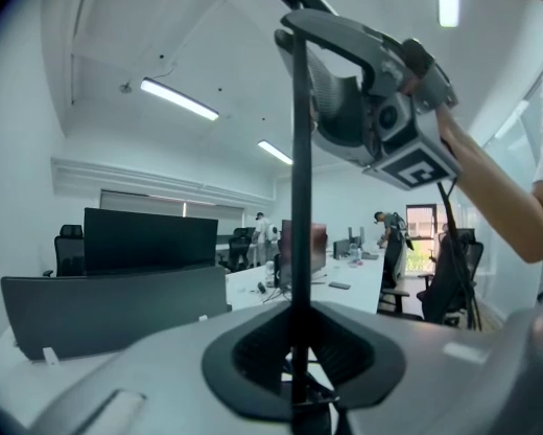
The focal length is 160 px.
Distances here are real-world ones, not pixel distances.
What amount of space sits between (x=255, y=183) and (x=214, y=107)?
2.620 m

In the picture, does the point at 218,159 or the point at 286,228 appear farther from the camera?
the point at 218,159

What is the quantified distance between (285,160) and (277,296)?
3.623m

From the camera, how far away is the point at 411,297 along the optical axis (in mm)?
1947

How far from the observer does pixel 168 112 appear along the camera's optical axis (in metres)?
2.686

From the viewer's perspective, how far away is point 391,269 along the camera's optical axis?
5.669ft

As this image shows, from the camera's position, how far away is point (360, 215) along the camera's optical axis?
3.765 m

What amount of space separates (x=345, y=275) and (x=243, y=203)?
13.326ft

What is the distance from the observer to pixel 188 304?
0.554 m

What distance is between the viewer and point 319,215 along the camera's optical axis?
14.716 ft

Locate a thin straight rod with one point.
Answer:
(296,173)

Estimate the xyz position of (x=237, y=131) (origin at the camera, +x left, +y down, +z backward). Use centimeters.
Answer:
(84.5, -206.2, -357.7)

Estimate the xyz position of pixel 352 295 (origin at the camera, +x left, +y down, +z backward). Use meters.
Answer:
(-0.506, 0.496, -0.845)

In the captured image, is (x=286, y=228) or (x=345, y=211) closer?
(x=286, y=228)

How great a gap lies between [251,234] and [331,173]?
116.27 inches

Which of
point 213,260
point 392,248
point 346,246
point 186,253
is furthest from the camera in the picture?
point 346,246

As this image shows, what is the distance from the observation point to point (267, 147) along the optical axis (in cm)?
336.9

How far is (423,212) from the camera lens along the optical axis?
117.41 inches
